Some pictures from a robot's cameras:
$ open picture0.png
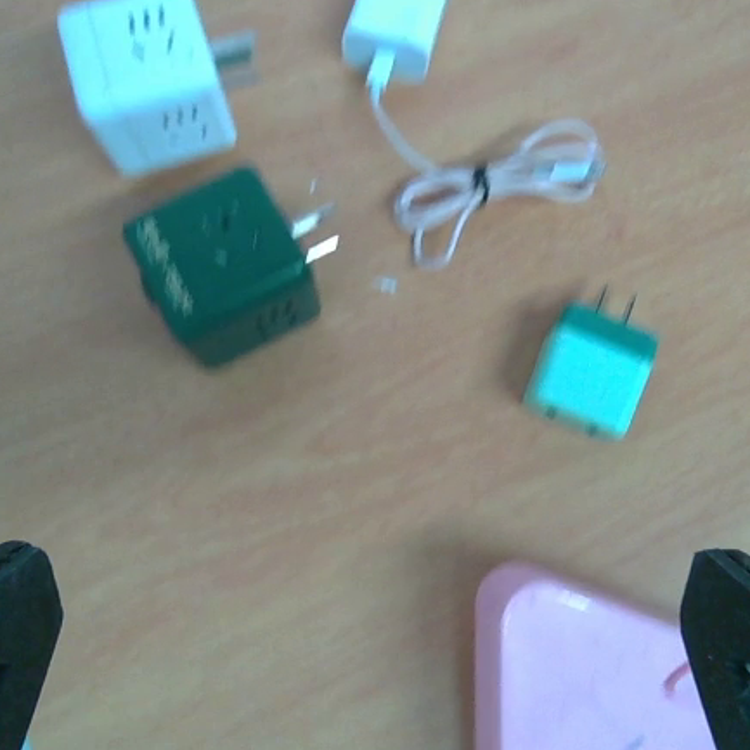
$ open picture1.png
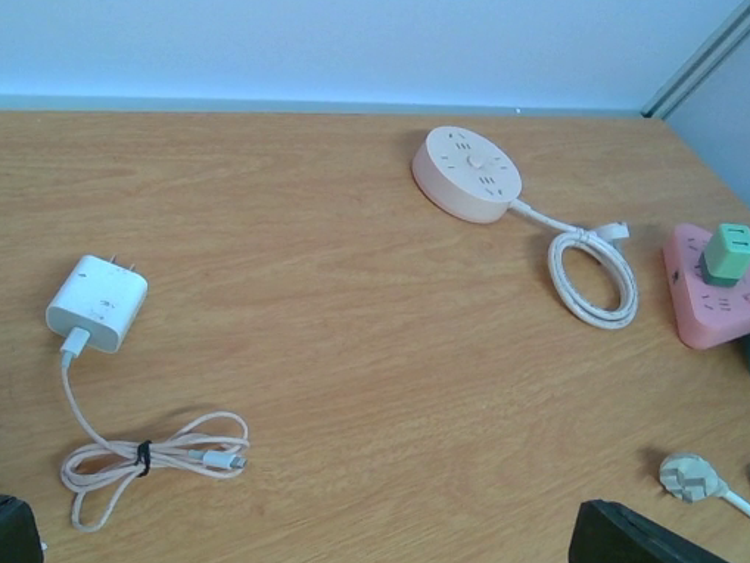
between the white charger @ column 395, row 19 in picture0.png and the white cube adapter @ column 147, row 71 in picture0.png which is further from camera white charger
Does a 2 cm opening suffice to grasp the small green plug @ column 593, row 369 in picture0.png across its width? no
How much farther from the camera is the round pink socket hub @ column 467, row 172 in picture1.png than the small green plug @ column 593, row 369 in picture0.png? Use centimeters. 25.0
